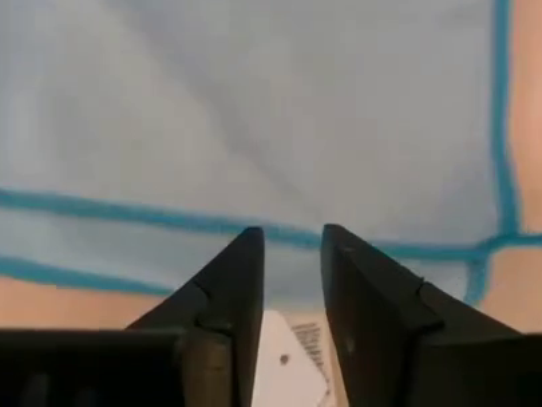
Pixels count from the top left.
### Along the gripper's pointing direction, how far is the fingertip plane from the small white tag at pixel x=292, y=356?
2.0 cm

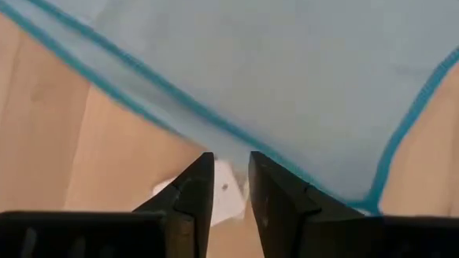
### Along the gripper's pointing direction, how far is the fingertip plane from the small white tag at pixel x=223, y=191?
3.7 cm

